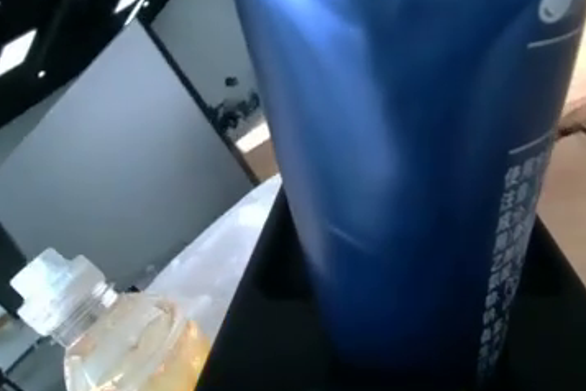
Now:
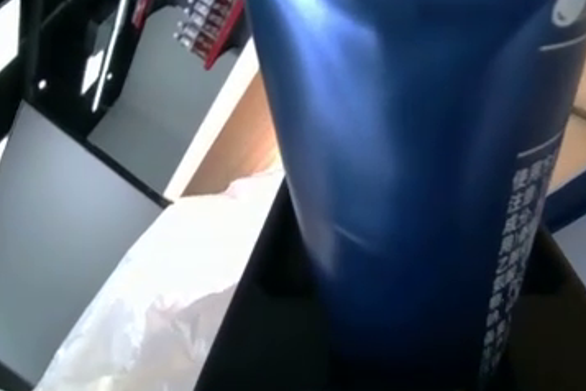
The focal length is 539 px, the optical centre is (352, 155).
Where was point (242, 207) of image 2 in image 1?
hidden
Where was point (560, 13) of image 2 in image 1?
on the gripper
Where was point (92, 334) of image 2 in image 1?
[205, 254]
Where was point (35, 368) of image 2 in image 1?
hidden
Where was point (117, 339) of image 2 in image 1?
[223, 265]
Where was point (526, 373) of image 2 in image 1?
on the gripper
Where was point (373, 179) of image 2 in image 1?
on the gripper
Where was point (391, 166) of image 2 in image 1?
on the gripper
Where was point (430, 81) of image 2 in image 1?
on the gripper
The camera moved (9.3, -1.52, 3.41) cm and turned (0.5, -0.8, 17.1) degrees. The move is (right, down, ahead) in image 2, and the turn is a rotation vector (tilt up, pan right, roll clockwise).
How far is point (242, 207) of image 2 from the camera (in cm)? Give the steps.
In image 1: hidden, so can't triangulate
Depth by eye: about 34.7 cm
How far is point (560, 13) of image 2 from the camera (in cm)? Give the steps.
In image 1: it moves with the camera, so can't triangulate
Depth by eye: about 4.7 cm
